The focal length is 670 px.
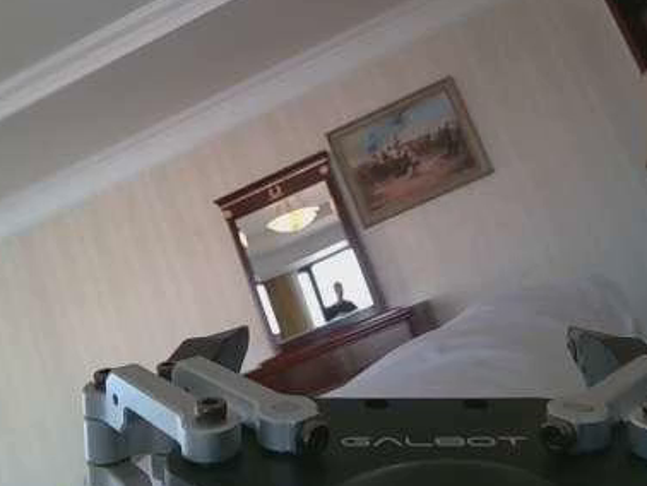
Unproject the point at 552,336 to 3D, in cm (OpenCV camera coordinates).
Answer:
(46.7, 19.0, 135.4)

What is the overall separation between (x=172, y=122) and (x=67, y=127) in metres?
0.629

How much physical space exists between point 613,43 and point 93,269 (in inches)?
134.28

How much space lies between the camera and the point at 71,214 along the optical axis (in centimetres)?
446.4

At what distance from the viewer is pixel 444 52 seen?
147.54 inches

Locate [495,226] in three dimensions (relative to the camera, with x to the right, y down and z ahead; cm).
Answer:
(95.1, -9.1, 364.7)

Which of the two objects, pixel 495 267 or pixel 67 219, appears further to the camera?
pixel 67 219

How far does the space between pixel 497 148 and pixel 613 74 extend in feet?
2.430

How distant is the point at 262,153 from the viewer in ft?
13.372

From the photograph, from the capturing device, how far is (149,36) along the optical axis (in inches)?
124.64

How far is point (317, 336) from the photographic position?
12.737 ft

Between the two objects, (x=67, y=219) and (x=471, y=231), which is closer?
(x=471, y=231)

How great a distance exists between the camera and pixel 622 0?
331.3cm

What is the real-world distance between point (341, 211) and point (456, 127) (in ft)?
2.664

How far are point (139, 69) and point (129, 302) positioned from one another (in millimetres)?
1552

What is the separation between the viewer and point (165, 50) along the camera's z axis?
10.972 feet

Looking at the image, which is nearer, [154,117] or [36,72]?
[36,72]

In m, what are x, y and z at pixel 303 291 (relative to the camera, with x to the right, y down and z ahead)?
(-0.106, 0.275, 3.938)

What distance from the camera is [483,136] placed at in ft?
12.055

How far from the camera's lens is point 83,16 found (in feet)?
9.917

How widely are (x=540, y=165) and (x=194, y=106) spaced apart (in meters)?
2.080
